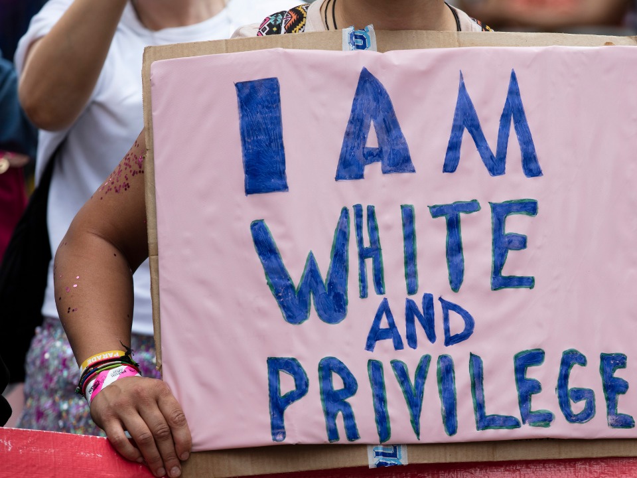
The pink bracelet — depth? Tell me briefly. About 156 centimetres.
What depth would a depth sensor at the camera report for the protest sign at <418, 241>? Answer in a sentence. It's about 157 centimetres away.
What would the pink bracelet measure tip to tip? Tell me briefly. Roughly 6 centimetres.
